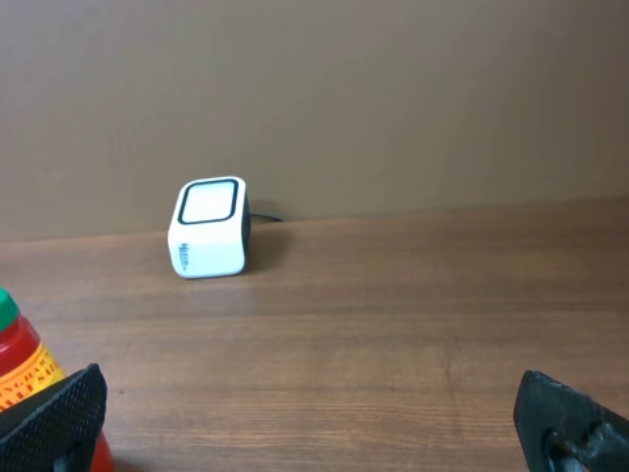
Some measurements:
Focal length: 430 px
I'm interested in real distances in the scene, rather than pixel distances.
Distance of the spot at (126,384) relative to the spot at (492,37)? Approximately 549 mm.
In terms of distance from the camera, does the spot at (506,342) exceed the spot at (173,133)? no
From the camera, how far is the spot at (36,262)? The depth is 615 mm.
